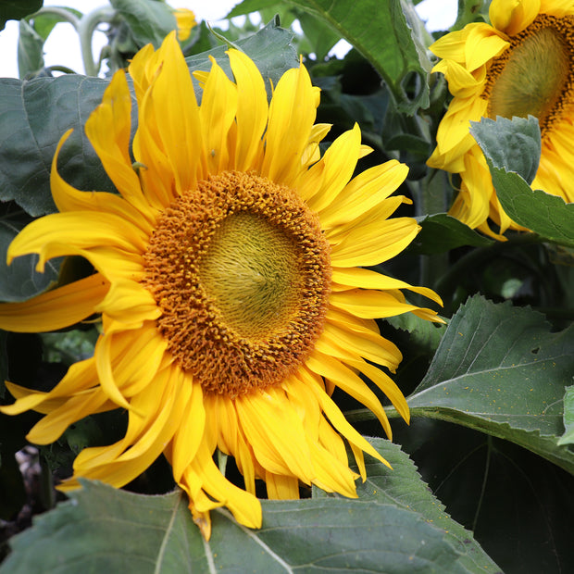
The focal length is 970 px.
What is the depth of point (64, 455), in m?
0.530
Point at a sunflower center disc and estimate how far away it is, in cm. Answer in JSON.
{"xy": [240, 282], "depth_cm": 51.3}
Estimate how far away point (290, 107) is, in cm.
51.6
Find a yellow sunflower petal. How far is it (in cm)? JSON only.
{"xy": [116, 139], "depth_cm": 45.9}
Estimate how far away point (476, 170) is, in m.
0.621
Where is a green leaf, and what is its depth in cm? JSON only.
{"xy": [416, 501], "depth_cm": 52.0}
